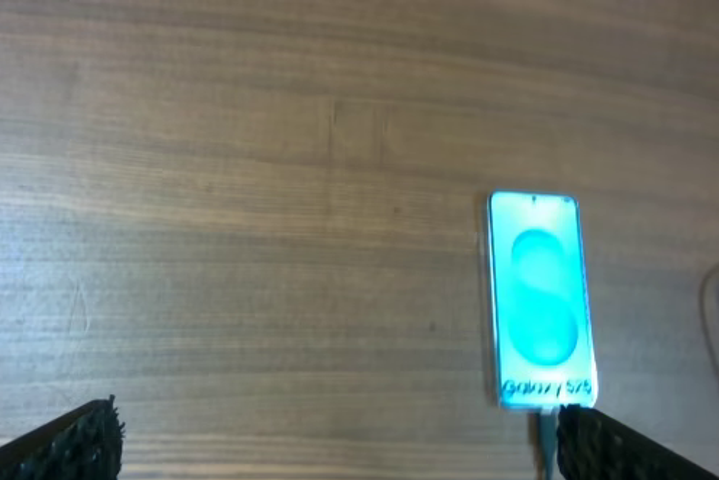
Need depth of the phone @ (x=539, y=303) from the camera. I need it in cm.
31.8
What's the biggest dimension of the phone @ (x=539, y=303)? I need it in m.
0.146
